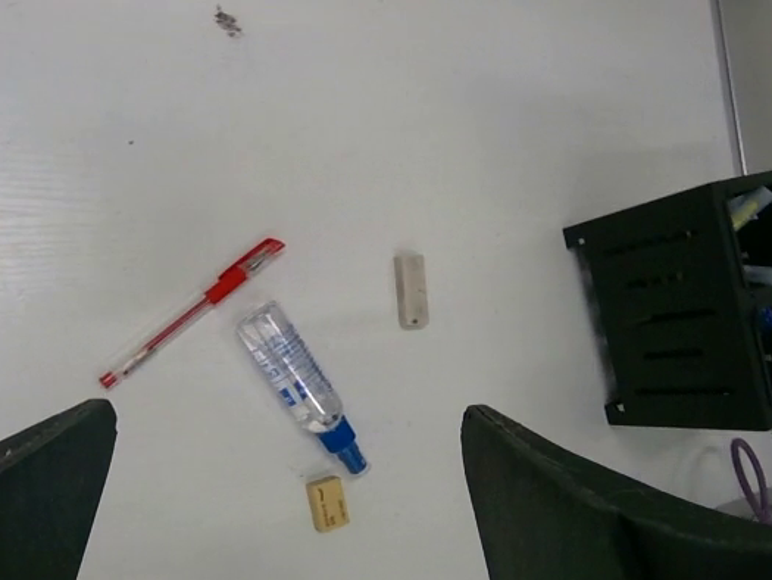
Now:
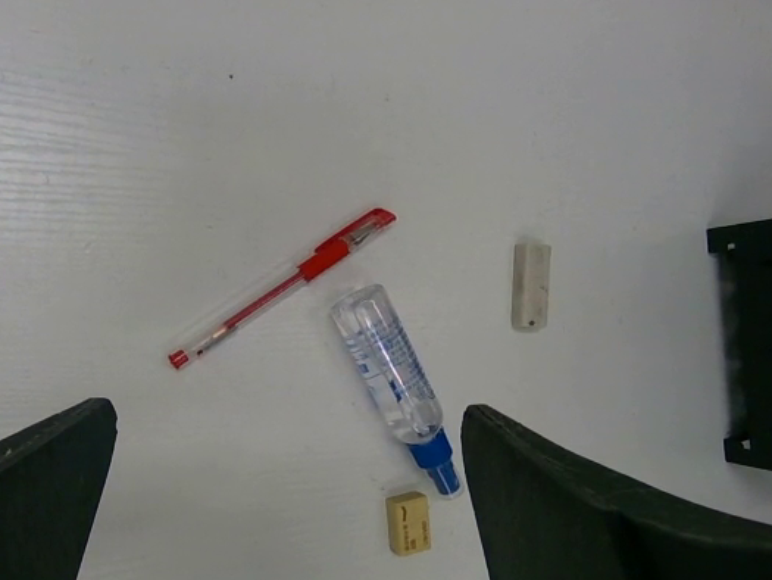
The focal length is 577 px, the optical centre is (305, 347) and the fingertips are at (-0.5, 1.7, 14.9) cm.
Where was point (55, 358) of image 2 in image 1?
[0, 389]
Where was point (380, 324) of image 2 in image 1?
[277, 334]
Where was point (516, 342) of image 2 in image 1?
[404, 339]
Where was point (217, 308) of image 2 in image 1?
[139, 334]
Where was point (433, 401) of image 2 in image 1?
[332, 394]
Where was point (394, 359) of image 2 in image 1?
[293, 362]
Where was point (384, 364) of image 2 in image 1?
[286, 367]
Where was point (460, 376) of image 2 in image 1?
[358, 372]
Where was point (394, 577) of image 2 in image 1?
[320, 552]
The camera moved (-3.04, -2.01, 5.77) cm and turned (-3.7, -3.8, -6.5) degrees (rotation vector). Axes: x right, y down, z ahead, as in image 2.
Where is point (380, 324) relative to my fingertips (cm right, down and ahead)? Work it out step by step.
Match in image 1: (277, 334)
Lens distortion: small
Without the rotation = (277, 334) rotated by (3.7, 3.8, 6.5) degrees = (319, 296)
Disparity in x = 319 - 380 = -61 px
Pixels from centre = 319 - 305 = 14 px
Depth = (focal length * move right - pixels from centre * move ahead) / disparity = (577 * (-3.04) - 14 * 5.77) / (-61) = (-1754.08 - 80.78) / (-61) = -1834.86 / (-61) = 30.1 cm
Right of the camera = (x - centre x) * depth / focal length = (380 - 305) * 30.1 / 577 = 3.9 cm
Down from the camera = (y - centre y) * depth / focal length = (324 - 347) * 30.1 / 577 = -1.2 cm
From the fingertips = (right, down, depth) - fingertips = (3.9, -1.2, 30.1) - (-0.5, 1.7, 14.9) = (4.4, -2.9, 15.2) cm
Between the fingers? no
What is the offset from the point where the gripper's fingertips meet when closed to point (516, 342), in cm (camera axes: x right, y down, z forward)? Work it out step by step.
Match in image 1: (404, 339)
Lens distortion: small
Without the rotation = (404, 339) rotated by (3.7, 3.8, 6.5) degrees = (447, 315)
Disparity in x = 447 - 516 = -69 px
Pixels from centre = 447 - 305 = 142 px
Depth = (focal length * move right - pixels from centre * move ahead) / disparity = (577 * (-3.04) - 142 * 5.77) / (-69) = (-1754.08 - 819.34) / (-69) = -2573.42 / (-69) = 37.3 cm
Right of the camera = (x - centre x) * depth / focal length = (516 - 305) * 37.3 / 577 = 13.6 cm
Down from the camera = (y - centre y) * depth / focal length = (342 - 347) * 37.3 / 577 = -0.3 cm
From the fingertips = (right, down, depth) - fingertips = (13.6, -0.3, 37.3) - (-0.5, 1.7, 14.9) = (14.1, -2.0, 22.4) cm
Between the fingers? no
